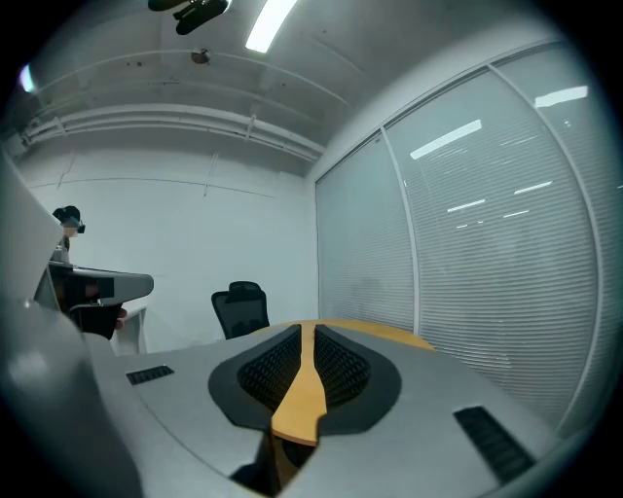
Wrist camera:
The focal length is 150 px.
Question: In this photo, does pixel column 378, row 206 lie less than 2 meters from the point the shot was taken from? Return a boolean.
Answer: true

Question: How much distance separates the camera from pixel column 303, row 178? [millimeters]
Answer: I'd estimate 2155 millimeters.

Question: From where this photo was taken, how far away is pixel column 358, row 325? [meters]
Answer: Around 0.88 meters.

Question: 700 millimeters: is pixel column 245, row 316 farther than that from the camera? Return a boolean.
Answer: true

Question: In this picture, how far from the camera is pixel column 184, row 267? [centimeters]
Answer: Approximately 118 centimeters.

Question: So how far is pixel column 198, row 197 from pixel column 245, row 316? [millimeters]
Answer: About 1363 millimeters, straight-line.

